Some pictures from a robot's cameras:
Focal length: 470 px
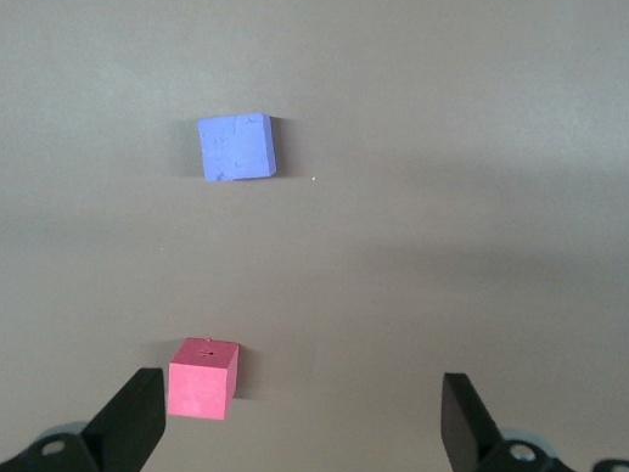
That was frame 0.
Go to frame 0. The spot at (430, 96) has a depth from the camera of 48 cm.
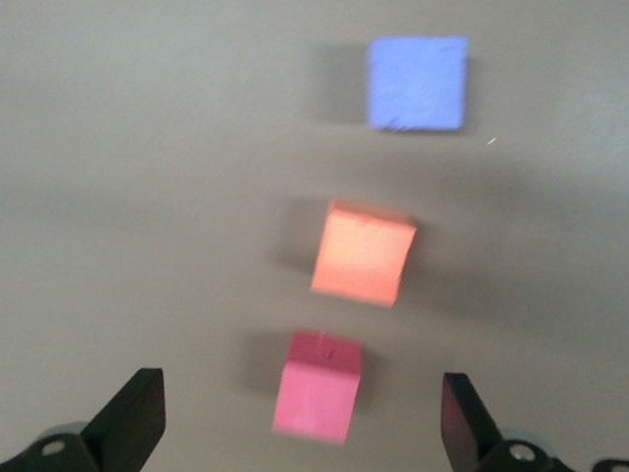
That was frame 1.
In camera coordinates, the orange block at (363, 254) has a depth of 34 cm.
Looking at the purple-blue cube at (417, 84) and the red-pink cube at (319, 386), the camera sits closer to the purple-blue cube.
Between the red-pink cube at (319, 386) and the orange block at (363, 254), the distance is 11 cm.
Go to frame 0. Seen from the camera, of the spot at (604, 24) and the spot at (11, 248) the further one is the spot at (11, 248).
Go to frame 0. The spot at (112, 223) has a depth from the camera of 52 cm.
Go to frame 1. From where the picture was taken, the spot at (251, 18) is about 36 cm away.
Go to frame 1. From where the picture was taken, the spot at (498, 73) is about 36 cm away.
